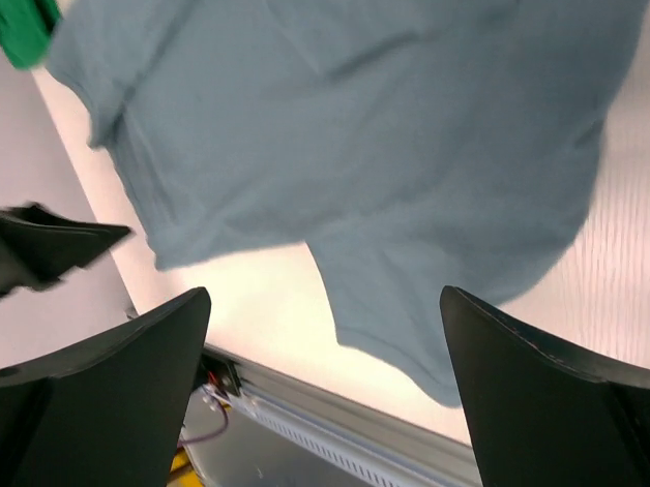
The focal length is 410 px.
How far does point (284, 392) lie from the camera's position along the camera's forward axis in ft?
1.836

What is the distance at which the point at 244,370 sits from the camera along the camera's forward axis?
616mm

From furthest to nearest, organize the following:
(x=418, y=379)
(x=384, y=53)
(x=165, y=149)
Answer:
1. (x=165, y=149)
2. (x=418, y=379)
3. (x=384, y=53)

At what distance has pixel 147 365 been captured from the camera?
10.0cm

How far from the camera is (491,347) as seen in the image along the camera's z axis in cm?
10.5

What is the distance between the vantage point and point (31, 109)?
748 mm

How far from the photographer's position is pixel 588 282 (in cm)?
24.3

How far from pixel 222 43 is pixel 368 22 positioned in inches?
6.79

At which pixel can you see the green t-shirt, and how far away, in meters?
(20, 26), 0.576 meters

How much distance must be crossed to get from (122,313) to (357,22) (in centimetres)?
84.5

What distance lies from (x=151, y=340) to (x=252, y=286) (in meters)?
0.403

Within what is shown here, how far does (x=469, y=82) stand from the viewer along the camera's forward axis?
23.9 cm

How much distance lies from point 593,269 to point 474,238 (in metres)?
0.072

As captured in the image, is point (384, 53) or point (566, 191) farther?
point (384, 53)

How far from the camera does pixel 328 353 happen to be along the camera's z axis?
1.478 ft

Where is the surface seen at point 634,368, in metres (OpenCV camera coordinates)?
(0.058, 0.023, 0.074)

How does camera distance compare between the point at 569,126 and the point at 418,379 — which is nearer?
the point at 569,126

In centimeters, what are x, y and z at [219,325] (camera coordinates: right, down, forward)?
(-15.9, 12.4, 60.8)
